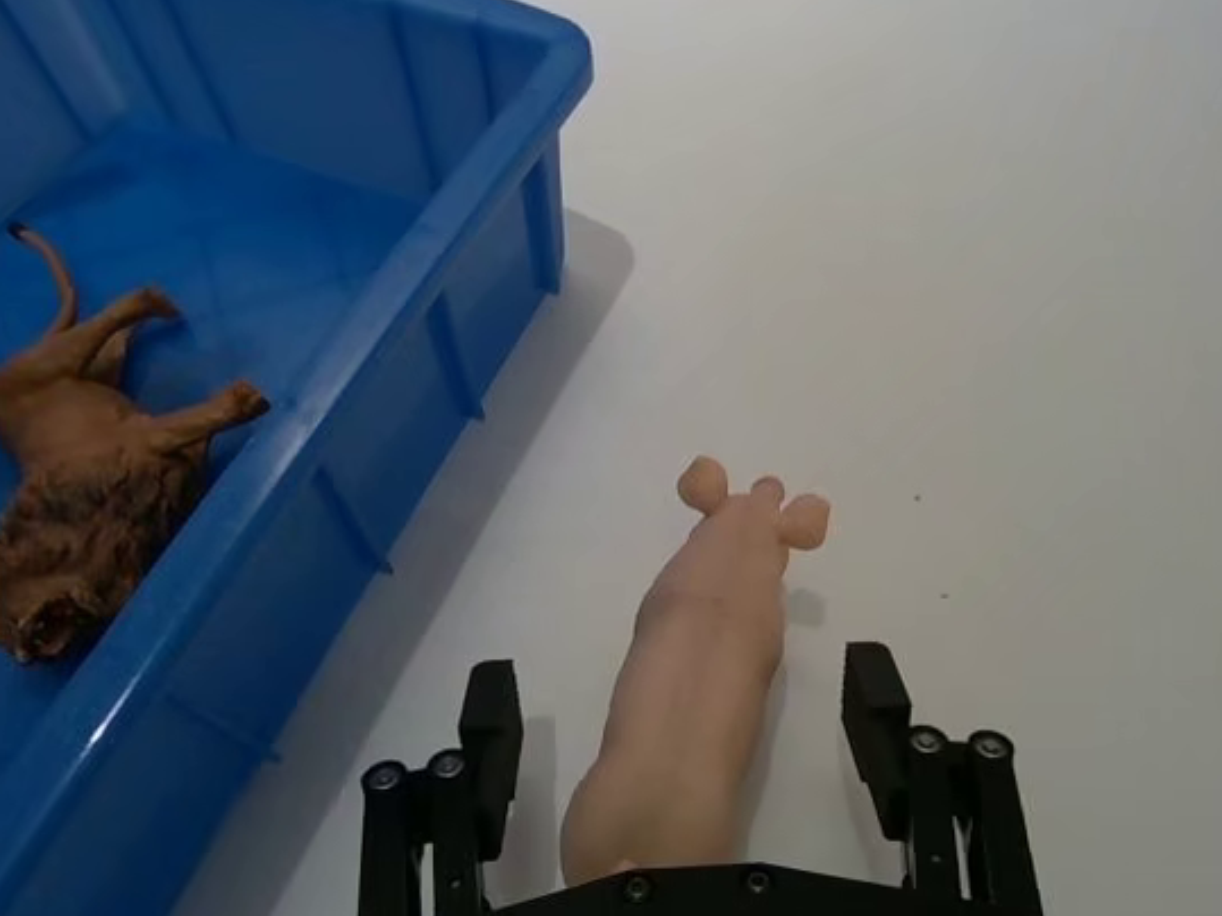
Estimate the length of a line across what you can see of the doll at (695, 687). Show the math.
Physical size ≈ 2.6 cm
Endpoints: (623, 667), (767, 707)
Size in the image = √((767 - 623)² + (707 - 667)²) = 149 px
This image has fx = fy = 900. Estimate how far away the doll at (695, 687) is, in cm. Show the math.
Depth = focal length · physical size / size in the image = 900 · 2.6 / 149 = 15.7 cm
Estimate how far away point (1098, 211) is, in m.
0.289
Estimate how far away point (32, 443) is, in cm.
19.8
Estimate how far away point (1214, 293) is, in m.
0.272
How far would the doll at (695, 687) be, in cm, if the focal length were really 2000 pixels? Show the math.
Depth = focal length · physical size / size in the image = 2000 · 2.6 / 149 = 34.9 cm
